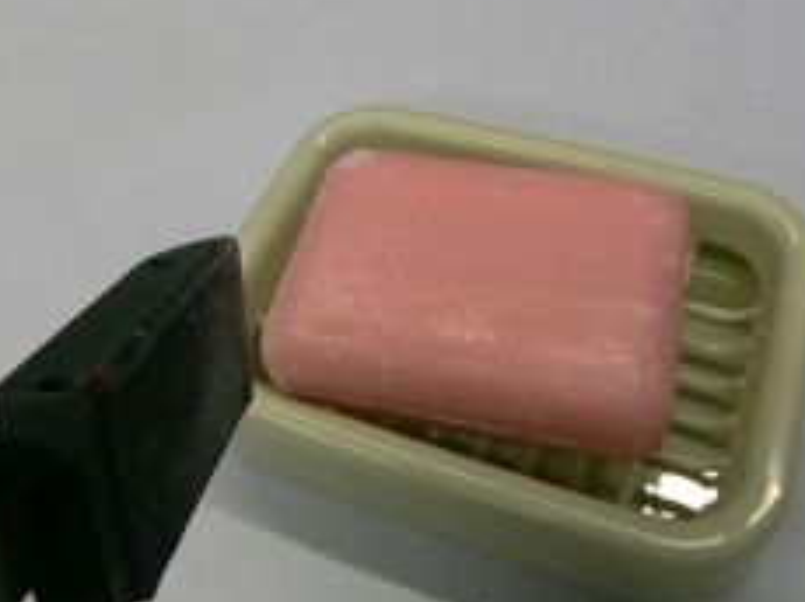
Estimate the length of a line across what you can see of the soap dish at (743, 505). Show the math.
Actual size ~ 8.9 cm
Edges: (476, 545), (564, 142)
Size in the image = sqrt((564 - 476)**2 + (545 - 142)**2) = 412 px
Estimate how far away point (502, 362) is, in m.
0.133
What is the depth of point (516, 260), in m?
0.142
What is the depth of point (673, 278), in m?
0.139
